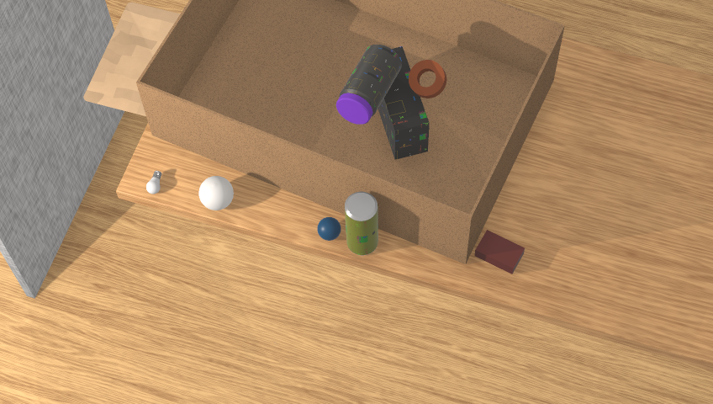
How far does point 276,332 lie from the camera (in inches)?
113.04

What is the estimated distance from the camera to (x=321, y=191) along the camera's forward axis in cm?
222.4

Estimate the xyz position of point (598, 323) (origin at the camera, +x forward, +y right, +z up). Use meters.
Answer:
(2.158, 0.393, -0.197)

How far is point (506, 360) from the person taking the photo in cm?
282.9

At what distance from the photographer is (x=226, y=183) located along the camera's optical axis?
7.341 ft

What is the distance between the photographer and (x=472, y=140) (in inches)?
91.33

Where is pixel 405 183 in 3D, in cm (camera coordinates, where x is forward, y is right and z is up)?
(228.3, 8.5, 3.1)

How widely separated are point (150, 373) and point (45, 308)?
28.4cm

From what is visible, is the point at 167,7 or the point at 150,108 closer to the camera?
the point at 150,108

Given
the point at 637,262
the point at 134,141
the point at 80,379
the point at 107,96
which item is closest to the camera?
the point at 637,262

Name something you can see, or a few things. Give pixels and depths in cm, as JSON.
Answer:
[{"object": "ball", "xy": [216, 193], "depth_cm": 222.3}, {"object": "can", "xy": [361, 223], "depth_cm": 211.6}]

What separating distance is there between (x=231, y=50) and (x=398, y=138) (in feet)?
1.264

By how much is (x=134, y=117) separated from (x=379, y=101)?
3.612 ft

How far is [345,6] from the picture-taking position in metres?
2.461

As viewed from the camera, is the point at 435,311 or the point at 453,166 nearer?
the point at 453,166

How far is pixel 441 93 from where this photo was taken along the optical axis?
2367mm

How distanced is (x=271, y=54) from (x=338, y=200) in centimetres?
34.9

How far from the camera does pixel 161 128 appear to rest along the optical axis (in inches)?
90.57
